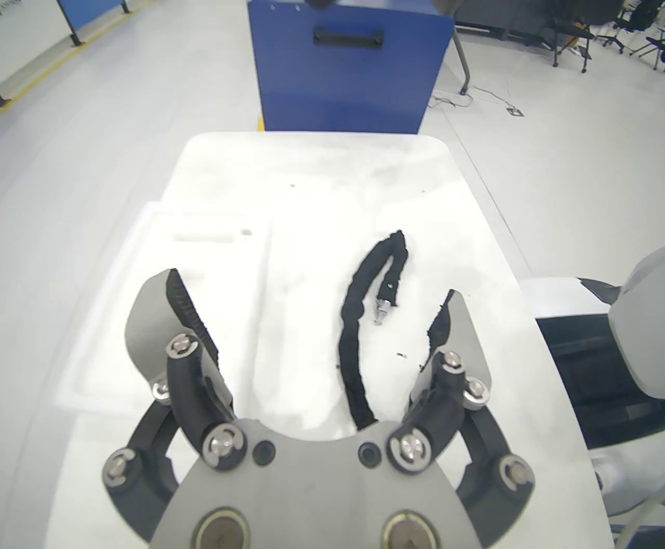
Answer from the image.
the spot at (x=542, y=100) depth (from camera) (inches): 84.5
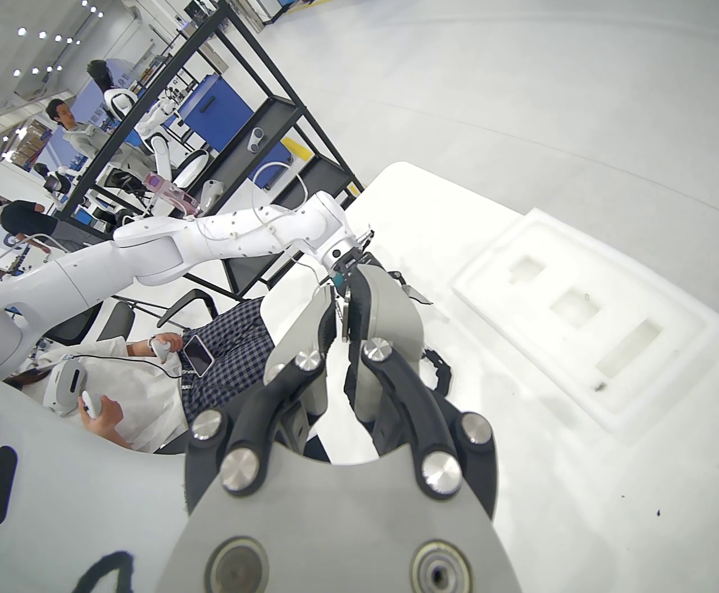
the spot at (x=164, y=290) depth (from camera) (inches): 100.7
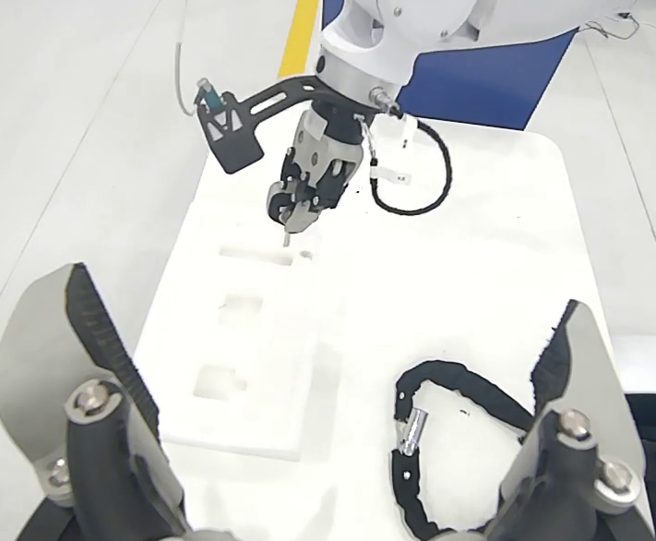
the spot at (x=30, y=69) depth (from camera) (inches): 68.3
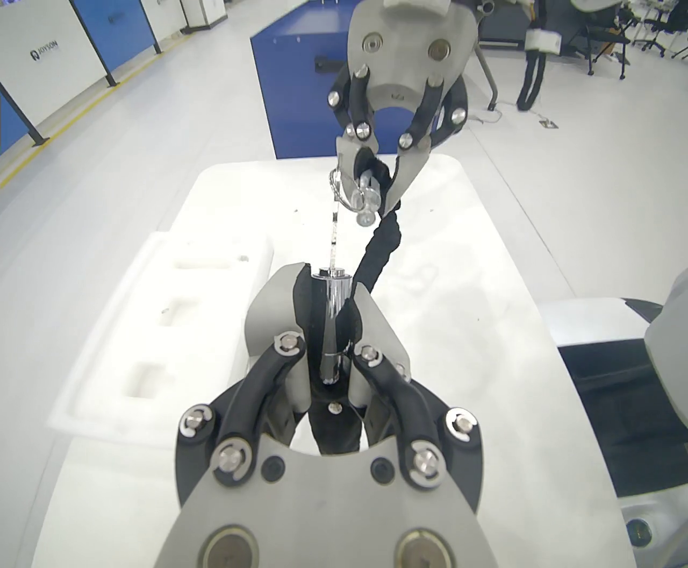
the spot at (x=120, y=121) depth (from camera) (inches): 92.5
